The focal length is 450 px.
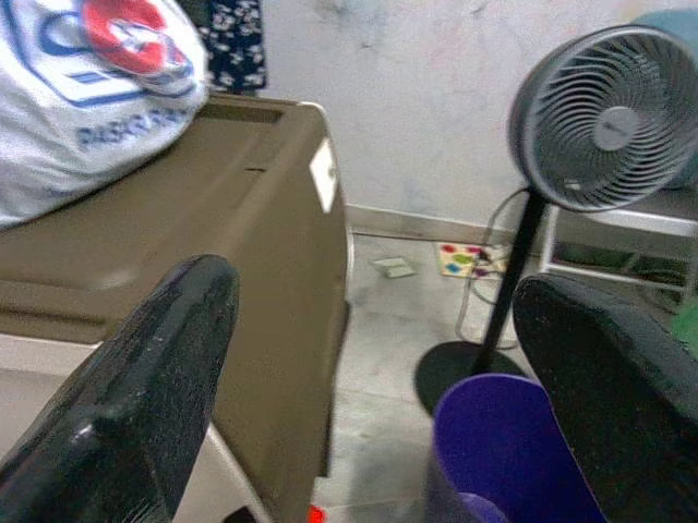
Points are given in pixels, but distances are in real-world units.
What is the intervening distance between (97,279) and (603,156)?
0.69 m

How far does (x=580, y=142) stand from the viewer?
655 millimetres

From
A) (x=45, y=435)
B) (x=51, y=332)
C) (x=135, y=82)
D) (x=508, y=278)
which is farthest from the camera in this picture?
(x=508, y=278)

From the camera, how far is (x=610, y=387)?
0.07 meters

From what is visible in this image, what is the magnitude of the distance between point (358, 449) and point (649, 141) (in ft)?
2.55

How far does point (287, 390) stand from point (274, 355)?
3.0cm

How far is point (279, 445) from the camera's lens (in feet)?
0.92

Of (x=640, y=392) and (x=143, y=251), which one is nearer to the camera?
(x=640, y=392)

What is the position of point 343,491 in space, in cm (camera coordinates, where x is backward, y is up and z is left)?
(-87.5, -45.7, 1.5)

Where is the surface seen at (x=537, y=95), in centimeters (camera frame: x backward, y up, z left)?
(-62.7, 23.7, -26.5)

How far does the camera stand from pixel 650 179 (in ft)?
2.19

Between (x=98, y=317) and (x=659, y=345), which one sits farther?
(x=98, y=317)

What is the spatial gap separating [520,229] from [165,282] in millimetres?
851

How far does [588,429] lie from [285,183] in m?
0.30

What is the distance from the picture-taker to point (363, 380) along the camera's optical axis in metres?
1.09

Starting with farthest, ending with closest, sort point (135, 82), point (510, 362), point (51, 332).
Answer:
point (510, 362)
point (135, 82)
point (51, 332)

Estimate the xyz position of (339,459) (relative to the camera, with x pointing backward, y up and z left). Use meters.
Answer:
(-0.925, -0.414, 0.023)

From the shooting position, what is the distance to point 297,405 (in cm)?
31.6

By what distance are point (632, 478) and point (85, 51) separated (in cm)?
35.8

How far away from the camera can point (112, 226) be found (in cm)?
28.5

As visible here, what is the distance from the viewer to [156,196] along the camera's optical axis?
32.1cm

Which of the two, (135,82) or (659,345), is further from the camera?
(135,82)

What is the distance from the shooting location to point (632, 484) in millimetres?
65
